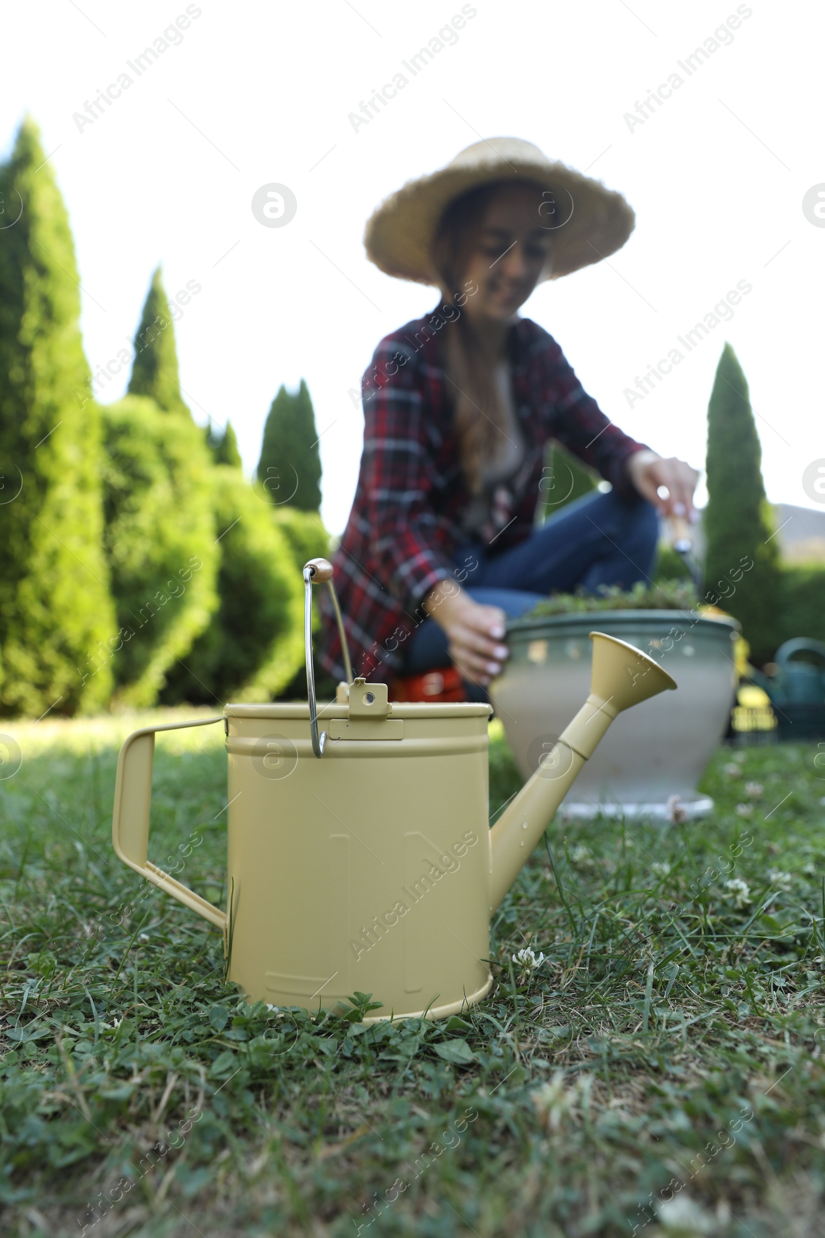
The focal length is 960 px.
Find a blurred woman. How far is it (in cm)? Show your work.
Position in the image: (486, 426)
Opposite edges: (472, 698), (516, 139)
Span in the image = sqrt((516 - 472)^2 + (698 - 139)^2) = 561 px
Physical span: about 80.8 cm
Depth = focal length * physical span / span in the image = 960 * 80.8 / 561 = 138.3 cm
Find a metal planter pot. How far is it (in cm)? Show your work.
Position in the image: (637, 734)
Opposite edges: (498, 680), (724, 729)
Span in the image = sqrt((724 - 498)^2 + (729 - 680)^2) = 231 px
Physical span: about 27.6 cm
Depth = focal length * physical span / span in the image = 960 * 27.6 / 231 = 114.7 cm
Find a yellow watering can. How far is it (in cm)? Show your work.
Position in the image: (370, 836)
Opposite edges: (187, 905), (672, 687)
Span in the image = sqrt((672 - 187)^2 + (905 - 687)^2) = 532 px
Physical span: about 38.0 cm
Depth = focal length * physical span / span in the image = 960 * 38.0 / 532 = 68.6 cm
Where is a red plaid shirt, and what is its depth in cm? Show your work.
Position in the image: (436, 484)
Opposite edges: (323, 663), (548, 336)
Span in the image = sqrt((548 - 323)^2 + (663 - 336)^2) = 397 px
Physical span: about 58.1 cm
Depth = focal length * physical span / span in the image = 960 * 58.1 / 397 = 140.5 cm
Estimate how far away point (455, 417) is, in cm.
141.7
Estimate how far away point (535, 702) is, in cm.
115.1
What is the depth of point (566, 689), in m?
1.124
